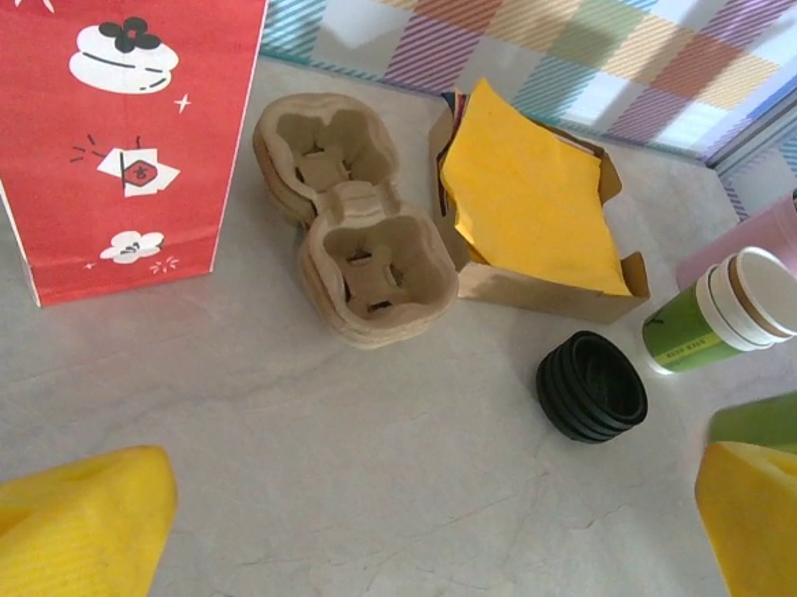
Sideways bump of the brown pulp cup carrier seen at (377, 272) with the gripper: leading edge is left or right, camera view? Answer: Left.
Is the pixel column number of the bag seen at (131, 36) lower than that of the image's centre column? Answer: Yes.
